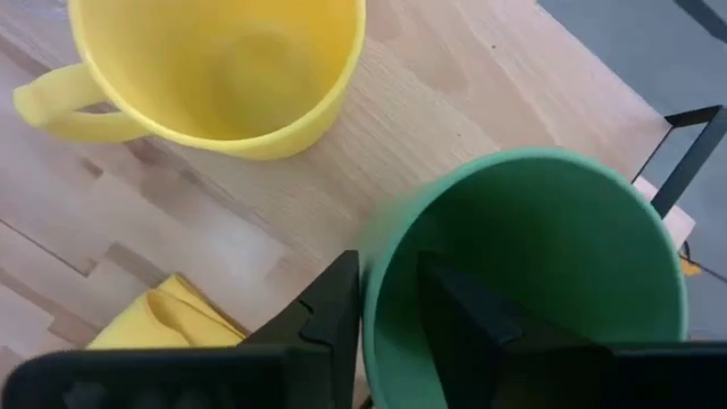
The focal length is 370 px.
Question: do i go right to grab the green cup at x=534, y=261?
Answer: yes

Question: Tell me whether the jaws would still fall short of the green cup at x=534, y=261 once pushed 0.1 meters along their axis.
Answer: no

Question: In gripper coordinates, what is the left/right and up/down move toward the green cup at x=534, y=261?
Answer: right 0.062 meters and down 0.022 meters

